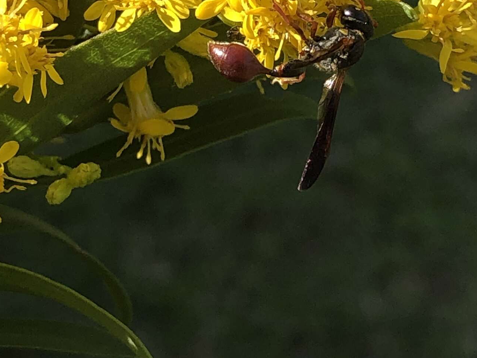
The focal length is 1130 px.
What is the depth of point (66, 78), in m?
0.107
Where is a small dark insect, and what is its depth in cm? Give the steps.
Pixel: (313, 54)
Endpoints: (298, 188), (362, 2)
Apparent span = √((362 − 298)² + (188 − 2)²) = 197 px
Physical span ≈ 1.9 cm
Depth = focal length × physical span / apparent span = 1130 × 1.9 / 197 = 10.9 cm
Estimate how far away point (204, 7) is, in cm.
10.1
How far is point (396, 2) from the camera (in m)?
0.107
